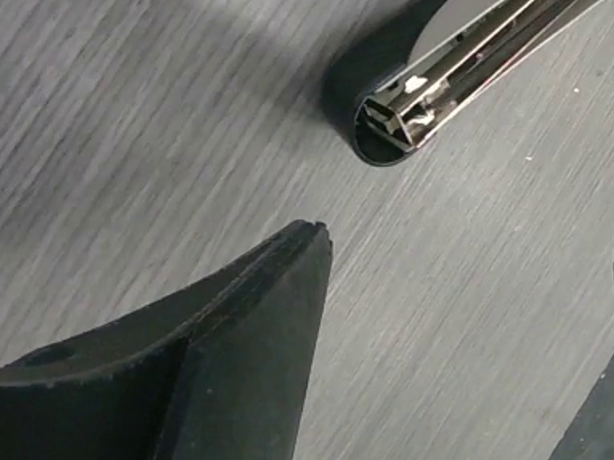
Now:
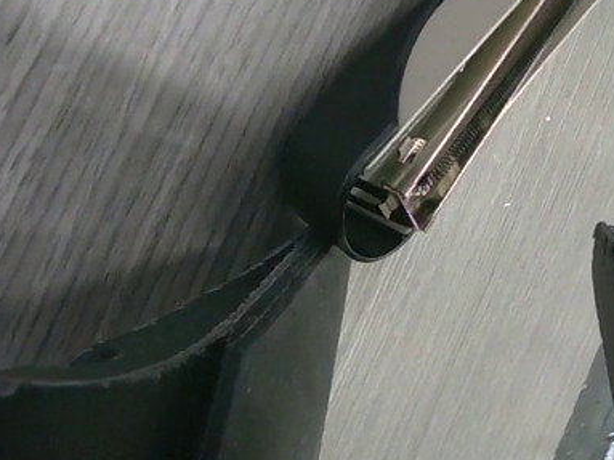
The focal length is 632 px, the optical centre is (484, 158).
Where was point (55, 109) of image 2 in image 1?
out of view
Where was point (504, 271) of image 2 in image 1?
[520, 221]
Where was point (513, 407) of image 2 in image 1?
[521, 363]
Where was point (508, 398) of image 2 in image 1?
[516, 351]
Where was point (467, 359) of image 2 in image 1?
[476, 293]
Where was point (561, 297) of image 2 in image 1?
[581, 270]
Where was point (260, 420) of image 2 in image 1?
on the gripper
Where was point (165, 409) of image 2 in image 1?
on the gripper
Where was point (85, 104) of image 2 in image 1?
out of view
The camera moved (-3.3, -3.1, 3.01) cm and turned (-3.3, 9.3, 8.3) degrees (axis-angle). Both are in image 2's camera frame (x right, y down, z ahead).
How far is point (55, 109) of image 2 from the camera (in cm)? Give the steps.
Same point in image 1: out of view, so can't triangulate
Depth: about 9.7 cm
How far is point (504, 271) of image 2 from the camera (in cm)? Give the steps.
Same point in image 1: (520, 221)
Lens distortion: small
With the camera's turn undone = (520, 221) rotated by (3.3, -9.3, -8.3) degrees = (424, 186)
Disparity in y = 186 - 271 = -85 px
Pixels from centre = 186 - 158 = 28 px
Depth = (focal length * move down - pixels from centre * move ahead) / disparity = (632 * (-3.1) - 28 * 3.01) / (-85) = (-1959.2 - 84.28) / (-85) = -2043.48 / (-85) = 24.0 cm
